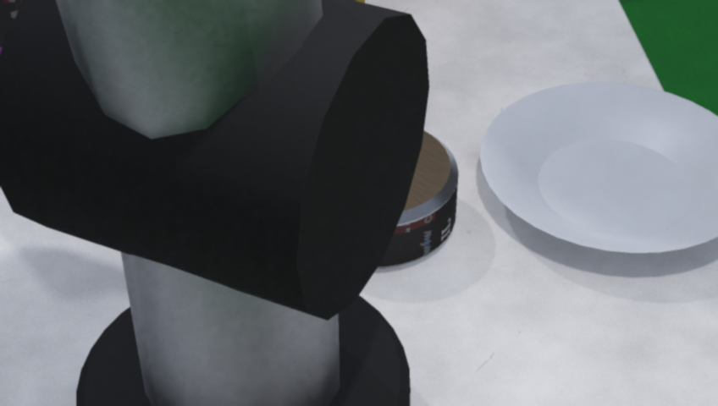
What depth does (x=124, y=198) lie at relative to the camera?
392 millimetres

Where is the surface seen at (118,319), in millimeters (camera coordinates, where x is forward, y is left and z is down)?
(535, 104, 50)

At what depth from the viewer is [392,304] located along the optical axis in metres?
0.590

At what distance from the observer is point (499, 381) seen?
21.76 inches

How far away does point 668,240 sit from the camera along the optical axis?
60.2cm

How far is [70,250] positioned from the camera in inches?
24.42

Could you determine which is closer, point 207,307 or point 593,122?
point 207,307

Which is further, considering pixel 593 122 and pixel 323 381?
pixel 593 122

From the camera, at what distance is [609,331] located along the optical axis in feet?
1.889

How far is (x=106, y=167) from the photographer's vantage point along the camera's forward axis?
390 millimetres

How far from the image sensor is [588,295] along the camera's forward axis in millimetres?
594

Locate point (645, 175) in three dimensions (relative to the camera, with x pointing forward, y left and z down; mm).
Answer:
(657, -152, -15)

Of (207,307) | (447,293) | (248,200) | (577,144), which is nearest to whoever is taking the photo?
(248,200)

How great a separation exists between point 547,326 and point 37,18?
28.7 cm

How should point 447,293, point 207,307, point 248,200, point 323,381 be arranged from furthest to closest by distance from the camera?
point 447,293, point 323,381, point 207,307, point 248,200

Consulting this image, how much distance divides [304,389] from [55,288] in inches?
7.10

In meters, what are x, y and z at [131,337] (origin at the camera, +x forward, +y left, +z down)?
(0.527, 0.096, 0.057)

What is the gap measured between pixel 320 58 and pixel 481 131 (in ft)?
1.091

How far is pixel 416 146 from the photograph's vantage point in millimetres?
453

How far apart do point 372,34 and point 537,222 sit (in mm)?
247

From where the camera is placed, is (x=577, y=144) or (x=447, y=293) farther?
(x=577, y=144)

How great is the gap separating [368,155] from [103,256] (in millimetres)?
251

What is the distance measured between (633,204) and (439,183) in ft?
0.356
